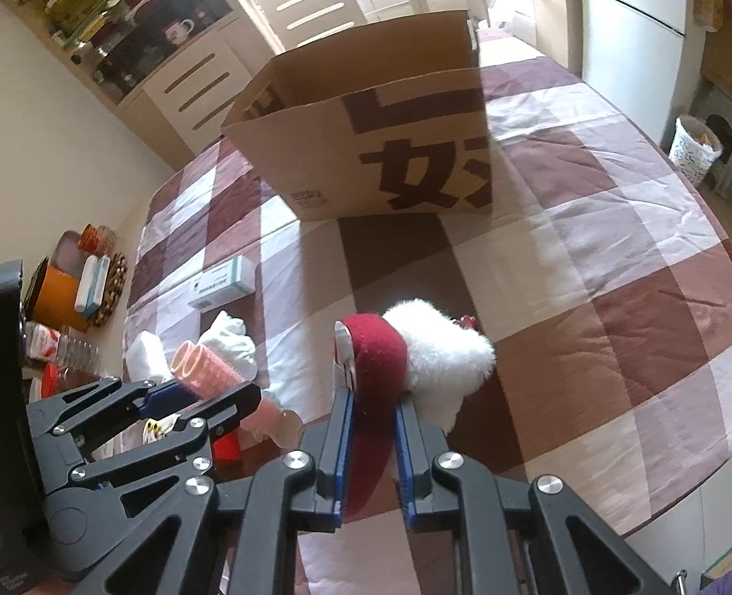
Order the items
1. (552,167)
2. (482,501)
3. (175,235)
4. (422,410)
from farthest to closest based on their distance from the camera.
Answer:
(175,235)
(552,167)
(422,410)
(482,501)

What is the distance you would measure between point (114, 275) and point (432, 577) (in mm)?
721

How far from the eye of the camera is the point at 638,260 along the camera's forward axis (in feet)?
0.76

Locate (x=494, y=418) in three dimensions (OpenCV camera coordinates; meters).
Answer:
(0.103, 0.096, 0.234)

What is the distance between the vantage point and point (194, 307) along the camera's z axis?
37.8 cm

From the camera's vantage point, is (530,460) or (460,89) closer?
(460,89)

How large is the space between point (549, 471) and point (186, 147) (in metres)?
1.54

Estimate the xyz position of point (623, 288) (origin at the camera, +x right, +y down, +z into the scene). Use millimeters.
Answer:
(234, -11, 230)

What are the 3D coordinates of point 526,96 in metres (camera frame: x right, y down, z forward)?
(0.224, -0.287, 0.357)

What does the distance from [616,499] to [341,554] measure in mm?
244

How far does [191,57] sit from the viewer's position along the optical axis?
81.8 centimetres

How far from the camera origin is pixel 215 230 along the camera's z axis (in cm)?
45.6

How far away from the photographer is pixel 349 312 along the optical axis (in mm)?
318

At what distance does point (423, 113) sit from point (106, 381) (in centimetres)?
27.1

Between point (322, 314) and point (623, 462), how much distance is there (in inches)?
12.45

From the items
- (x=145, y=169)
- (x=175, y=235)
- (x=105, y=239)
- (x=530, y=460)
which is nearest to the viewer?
(x=530, y=460)

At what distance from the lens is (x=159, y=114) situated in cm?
96.9

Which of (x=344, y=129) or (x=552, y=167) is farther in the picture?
(x=552, y=167)

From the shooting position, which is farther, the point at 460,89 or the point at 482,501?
the point at 460,89

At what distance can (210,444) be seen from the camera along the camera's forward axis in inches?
4.74

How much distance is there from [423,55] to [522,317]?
0.935ft

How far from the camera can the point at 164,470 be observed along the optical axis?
94 millimetres

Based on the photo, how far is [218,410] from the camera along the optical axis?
0.14 meters
